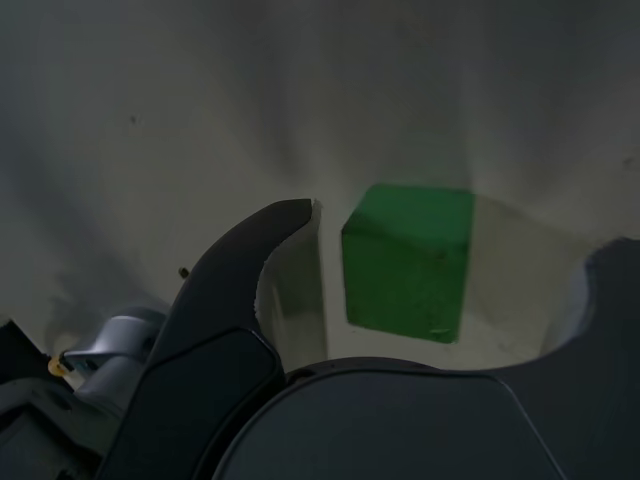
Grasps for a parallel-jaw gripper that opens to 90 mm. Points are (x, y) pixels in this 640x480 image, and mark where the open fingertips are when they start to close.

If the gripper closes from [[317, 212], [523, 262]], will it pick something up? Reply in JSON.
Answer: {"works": true}

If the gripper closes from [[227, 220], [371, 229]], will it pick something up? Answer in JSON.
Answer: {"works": false, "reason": "finger_hits_object"}

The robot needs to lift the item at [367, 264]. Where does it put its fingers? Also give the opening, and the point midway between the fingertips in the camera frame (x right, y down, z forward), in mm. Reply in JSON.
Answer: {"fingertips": [[337, 238], [501, 255]], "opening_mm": 64, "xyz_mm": [38, 2, 155]}

